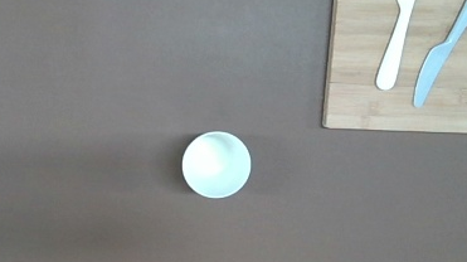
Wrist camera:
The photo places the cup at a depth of 0.582 m.
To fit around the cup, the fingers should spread 0.077 m.
